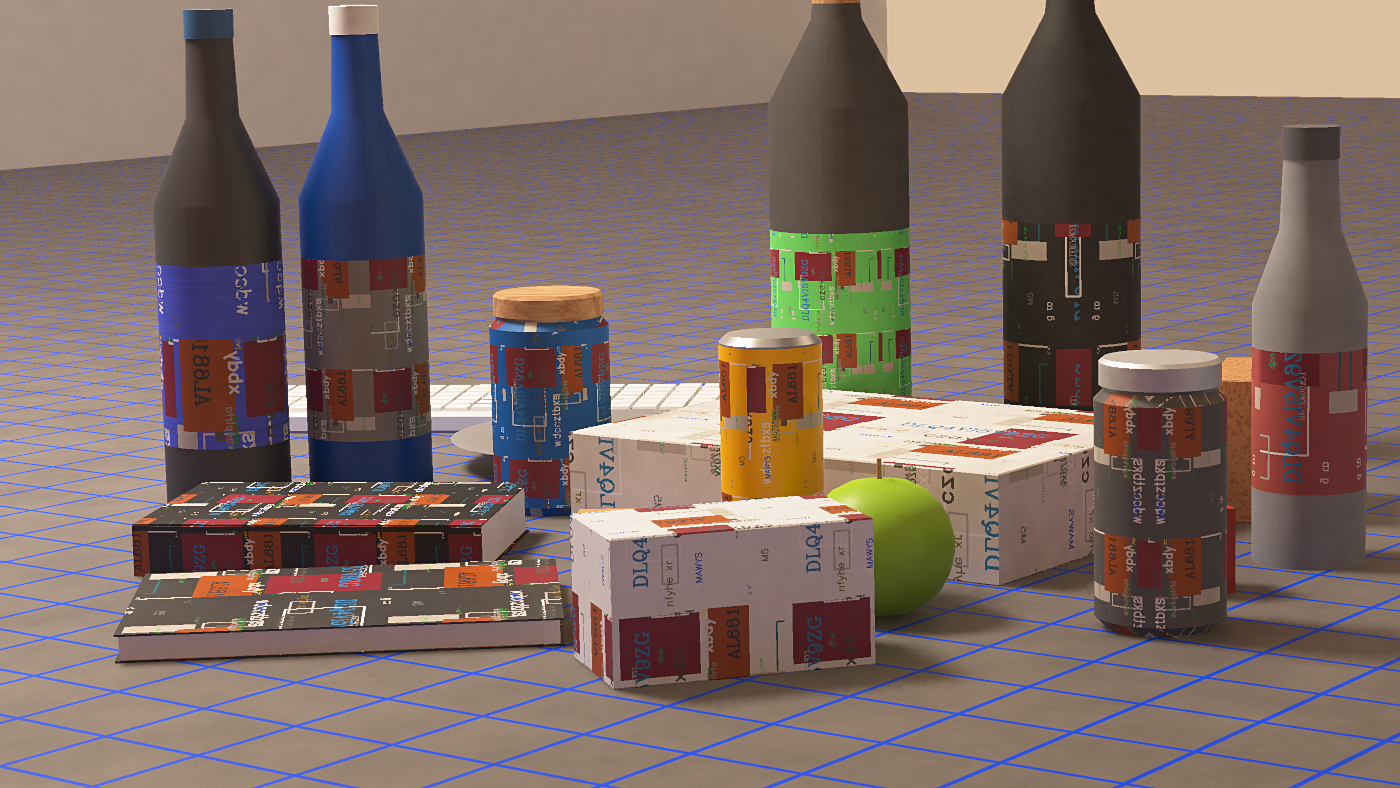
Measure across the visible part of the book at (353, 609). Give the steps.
Physical size ≈ 21.3 cm
Opposite edges: (122, 618), (561, 602)
Apparent size = √((561 - 122)² + (618 - 602)²) = 439 px
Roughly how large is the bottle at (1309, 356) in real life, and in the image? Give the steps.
Physical size ≈ 23.3 cm
Opposite edges: (1308, 570), (1311, 124)
Apparent size = √((1311 - 1308)² + (570 - 124)²) = 446 px
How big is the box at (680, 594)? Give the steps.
Physical size ≈ 14.0 cm
Opposite edges: (573, 603), (873, 579)
Apparent size = √((873 - 573)² + (603 - 579)²) = 301 px
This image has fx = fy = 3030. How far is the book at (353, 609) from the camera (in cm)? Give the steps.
Distance = focal length · physical size / apparent size = 3030 · 21.3 / 439 = 147.0 cm
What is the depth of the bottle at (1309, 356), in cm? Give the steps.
Distance = focal length · physical size / apparent size = 3030 · 23.3 / 446 = 158.3 cm
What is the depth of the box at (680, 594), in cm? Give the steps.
Distance = focal length · physical size / apparent size = 3030 · 14.0 / 301 = 140.9 cm
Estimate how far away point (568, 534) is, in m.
1.736
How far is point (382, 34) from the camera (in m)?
5.684
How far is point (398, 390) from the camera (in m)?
1.835
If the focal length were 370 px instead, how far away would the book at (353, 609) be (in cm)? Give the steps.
Distance = focal length · physical size / apparent size = 370 · 21.3 / 439 = 18.0 cm
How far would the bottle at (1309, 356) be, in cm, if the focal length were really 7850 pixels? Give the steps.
Distance = focal length · physical size / apparent size = 7850 · 23.3 / 446 = 410.1 cm
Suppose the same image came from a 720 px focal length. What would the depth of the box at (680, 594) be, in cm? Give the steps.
Distance = focal length · physical size / apparent size = 720 · 14.0 / 301 = 33.5 cm
